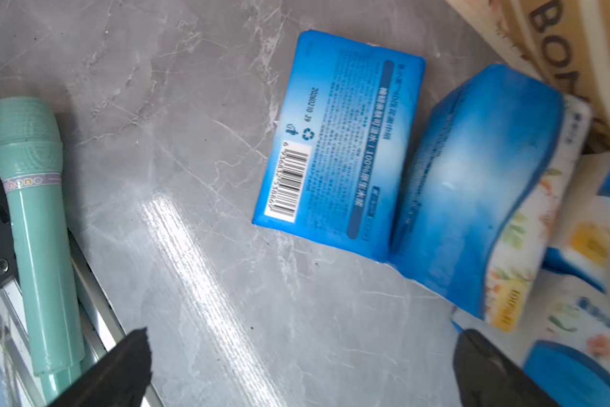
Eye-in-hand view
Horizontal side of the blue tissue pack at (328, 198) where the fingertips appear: left
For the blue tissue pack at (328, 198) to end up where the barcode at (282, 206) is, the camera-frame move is 28 mm left, 5 mm down and 1 mm forward.
